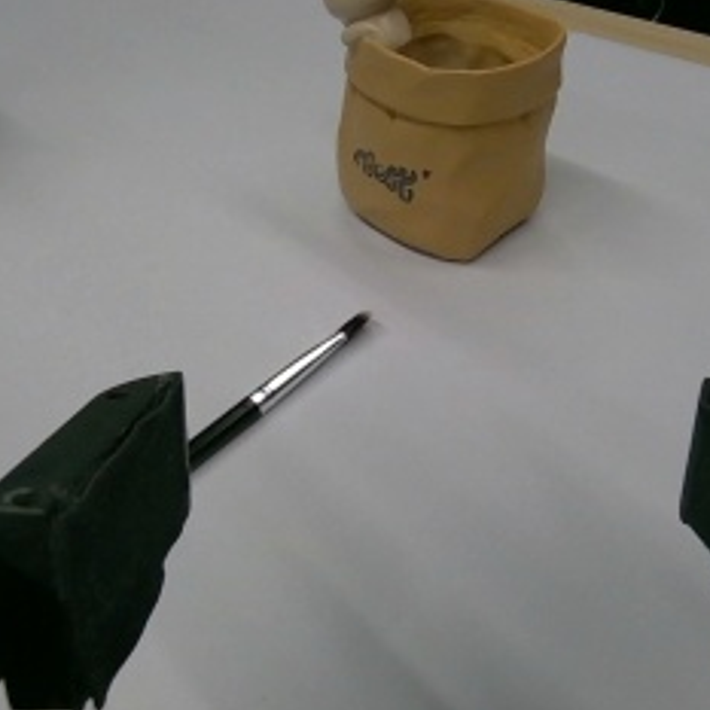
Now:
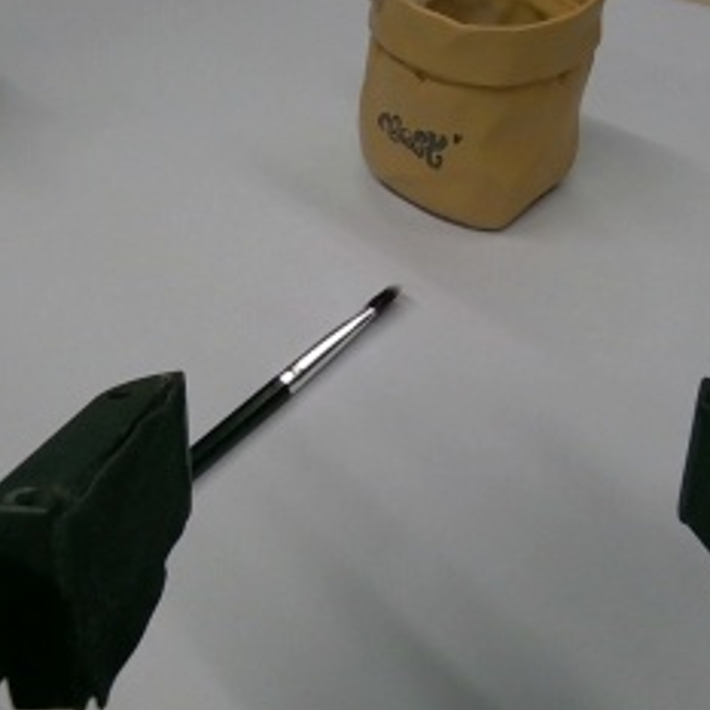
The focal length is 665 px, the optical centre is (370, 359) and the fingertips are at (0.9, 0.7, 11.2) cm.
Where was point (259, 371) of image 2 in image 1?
[232, 390]
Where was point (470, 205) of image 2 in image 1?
[441, 237]
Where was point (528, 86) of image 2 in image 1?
[492, 126]
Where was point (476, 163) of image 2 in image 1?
[445, 197]
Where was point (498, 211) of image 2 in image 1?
[467, 243]
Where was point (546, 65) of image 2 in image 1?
[509, 106]
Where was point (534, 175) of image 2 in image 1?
[502, 209]
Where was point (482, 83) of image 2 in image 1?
[449, 123]
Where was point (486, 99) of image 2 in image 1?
[452, 137]
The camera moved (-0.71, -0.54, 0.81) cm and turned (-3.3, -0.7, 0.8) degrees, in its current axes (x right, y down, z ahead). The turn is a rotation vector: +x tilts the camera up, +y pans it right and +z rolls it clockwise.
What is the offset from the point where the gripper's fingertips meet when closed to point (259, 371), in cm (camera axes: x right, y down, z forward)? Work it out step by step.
Same point in image 1: (232, 390)
Lens distortion: small, but the parallax is too slight for a reliable depth
Estimated depth: about 21.5 cm
Right of the camera = (x - centre x) * depth / focal length = (259 - 370) * 21.5 / 665 = -3.6 cm
Down from the camera = (y - centre y) * depth / focal length = (371 - 359) * 21.5 / 665 = 0.4 cm
Offset = (right, down, depth) - fingertips = (-3.6, 0.4, 21.5) - (0.9, 0.7, 11.2) = (-4.5, -0.3, 10.3) cm
Would closing now pinch that exact spot? no
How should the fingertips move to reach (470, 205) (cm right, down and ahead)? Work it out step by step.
Same point in image 1: (441, 237)
Lens distortion: small
Corrected for the turn = (441, 237) rotated by (3.3, 0.7, -0.8) degrees = (448, 196)
Shift in x = 448 - 470 = -22 px
Pixels from centre = 448 - 370 = 78 px
Depth = (focal length * move right - pixels from centre * move ahead) / shift = (665 * (-0.71) - 78 * 0.81) / (-22) = (-472.15 - 63.18) / (-22) = -535.33 / (-22) = 24.3 cm
Right of the camera = (x - centre x) * depth / focal length = (470 - 370) * 24.3 / 665 = 3.7 cm
Down from the camera = (y - centre y) * depth / focal length = (205 - 359) * 24.3 / 665 = -5.6 cm
Offset = (right, down, depth) - fingertips = (3.7, -5.6, 24.3) - (0.9, 0.7, 11.2) = (2.8, -6.3, 13.1) cm
Would closing now pinch that exact spot? no
